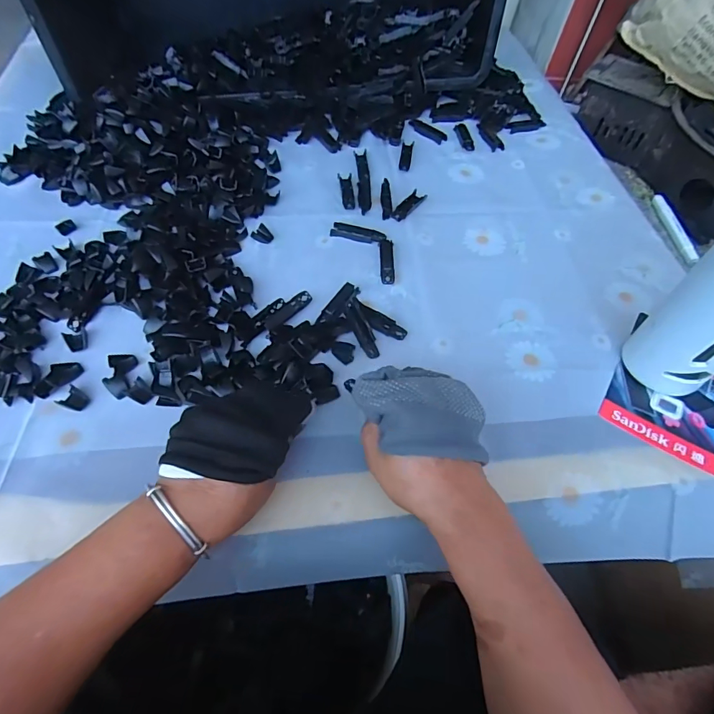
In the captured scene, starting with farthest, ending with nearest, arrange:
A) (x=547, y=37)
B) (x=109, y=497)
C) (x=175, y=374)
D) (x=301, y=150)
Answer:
1. (x=547, y=37)
2. (x=301, y=150)
3. (x=175, y=374)
4. (x=109, y=497)

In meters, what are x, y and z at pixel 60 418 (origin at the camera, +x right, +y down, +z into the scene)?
(-0.258, 0.053, 0.378)

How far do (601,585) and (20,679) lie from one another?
0.782 metres

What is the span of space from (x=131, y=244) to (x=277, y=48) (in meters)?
0.368

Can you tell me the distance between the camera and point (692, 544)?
36.4cm

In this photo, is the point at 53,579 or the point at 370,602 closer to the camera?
the point at 53,579

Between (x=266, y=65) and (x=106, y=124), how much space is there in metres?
0.235

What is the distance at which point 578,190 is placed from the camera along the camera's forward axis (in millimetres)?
573

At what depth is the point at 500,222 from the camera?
0.535m

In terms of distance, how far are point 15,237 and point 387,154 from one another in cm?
46.5

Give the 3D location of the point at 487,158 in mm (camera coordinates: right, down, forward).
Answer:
(182, -277, 609)

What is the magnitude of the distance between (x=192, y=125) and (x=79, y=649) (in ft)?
1.834

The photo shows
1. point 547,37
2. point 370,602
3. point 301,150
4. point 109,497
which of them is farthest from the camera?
point 547,37

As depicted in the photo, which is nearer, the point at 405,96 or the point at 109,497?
the point at 109,497

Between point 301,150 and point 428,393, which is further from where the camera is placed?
point 301,150

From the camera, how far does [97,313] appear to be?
442mm

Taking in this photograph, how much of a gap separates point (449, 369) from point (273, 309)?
0.604ft

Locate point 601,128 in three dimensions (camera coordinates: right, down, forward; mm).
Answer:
(424, -397, 756)

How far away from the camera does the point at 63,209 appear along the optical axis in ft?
1.710

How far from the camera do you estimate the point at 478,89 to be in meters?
0.691

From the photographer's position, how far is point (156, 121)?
0.543 meters

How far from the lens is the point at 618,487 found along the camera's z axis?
358 millimetres

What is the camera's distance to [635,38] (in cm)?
61.6
